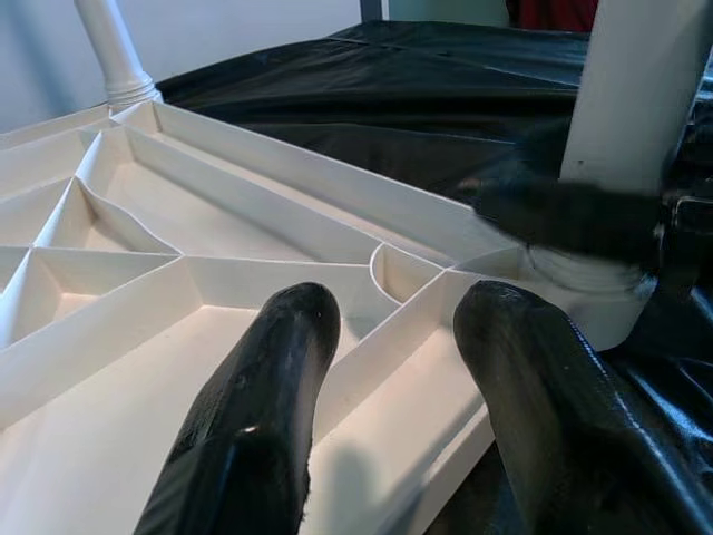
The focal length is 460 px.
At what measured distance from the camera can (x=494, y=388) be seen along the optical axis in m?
0.084

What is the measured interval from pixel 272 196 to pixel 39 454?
171mm

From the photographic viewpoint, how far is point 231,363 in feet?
0.226

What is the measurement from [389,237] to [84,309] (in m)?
0.158

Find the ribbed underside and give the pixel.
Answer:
(167, 224)

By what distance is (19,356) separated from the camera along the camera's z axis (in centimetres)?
17.8

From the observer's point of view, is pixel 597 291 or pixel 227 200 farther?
pixel 227 200

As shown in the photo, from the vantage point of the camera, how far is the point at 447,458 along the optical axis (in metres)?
0.134

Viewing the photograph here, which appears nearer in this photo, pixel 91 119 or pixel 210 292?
pixel 210 292

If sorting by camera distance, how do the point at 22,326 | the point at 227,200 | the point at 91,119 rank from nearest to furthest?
1. the point at 22,326
2. the point at 227,200
3. the point at 91,119

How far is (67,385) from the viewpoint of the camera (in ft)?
0.651

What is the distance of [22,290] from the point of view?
0.213 metres

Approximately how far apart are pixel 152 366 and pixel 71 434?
39 millimetres

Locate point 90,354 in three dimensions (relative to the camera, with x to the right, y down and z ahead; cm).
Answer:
(-12.1, 3.8, 20.0)

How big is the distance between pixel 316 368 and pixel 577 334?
44 millimetres

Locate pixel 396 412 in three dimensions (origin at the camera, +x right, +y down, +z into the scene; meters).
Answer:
(0.013, 0.055, 0.172)

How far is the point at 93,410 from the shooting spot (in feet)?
0.616

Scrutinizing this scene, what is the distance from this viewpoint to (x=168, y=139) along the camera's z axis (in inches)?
16.90
